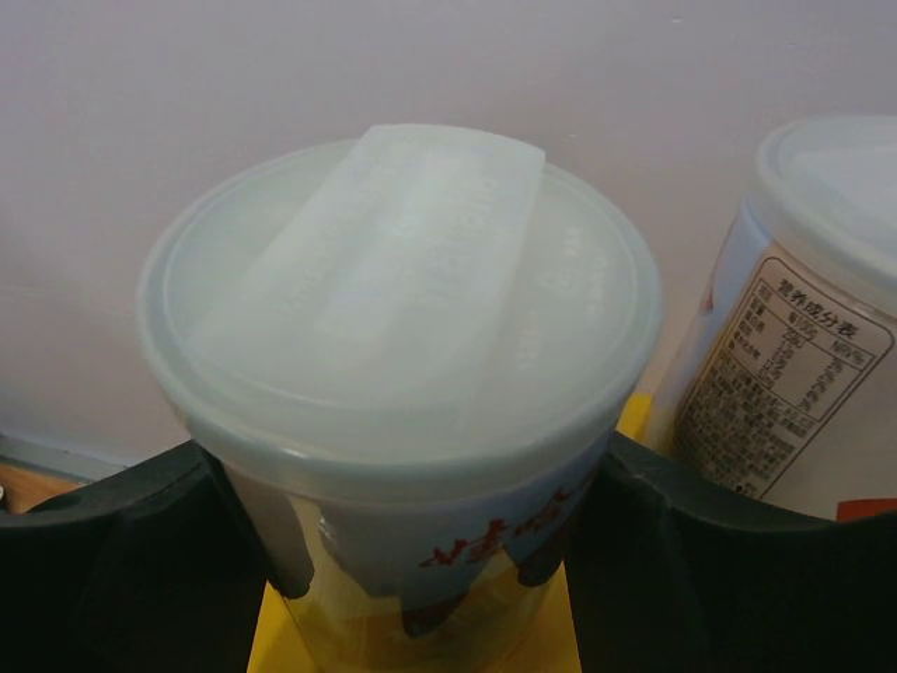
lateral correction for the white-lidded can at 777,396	right 0.063 m
